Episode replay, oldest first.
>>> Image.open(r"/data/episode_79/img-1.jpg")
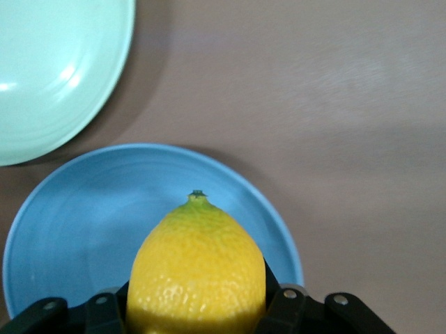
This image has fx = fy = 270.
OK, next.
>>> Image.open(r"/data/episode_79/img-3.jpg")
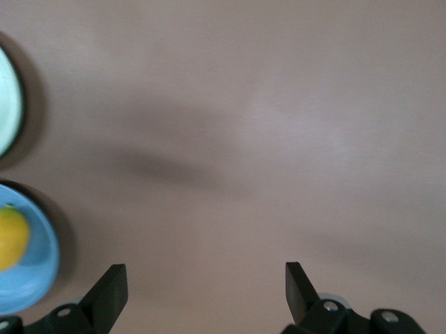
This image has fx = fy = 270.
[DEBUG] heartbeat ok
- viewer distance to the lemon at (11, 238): 13 in
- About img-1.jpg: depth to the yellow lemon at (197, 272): 4 in
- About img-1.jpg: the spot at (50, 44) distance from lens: 7 in
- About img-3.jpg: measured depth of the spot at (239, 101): 14 in
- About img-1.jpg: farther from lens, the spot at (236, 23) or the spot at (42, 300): The spot at (236, 23)
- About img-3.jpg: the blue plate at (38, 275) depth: 15 in
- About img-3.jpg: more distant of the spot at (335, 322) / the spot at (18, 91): The spot at (18, 91)
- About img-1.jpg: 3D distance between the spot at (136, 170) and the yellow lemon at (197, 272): 4 in
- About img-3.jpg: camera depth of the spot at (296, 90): 14 in
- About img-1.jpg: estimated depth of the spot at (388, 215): 7 in
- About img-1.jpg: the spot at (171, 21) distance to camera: 7 in
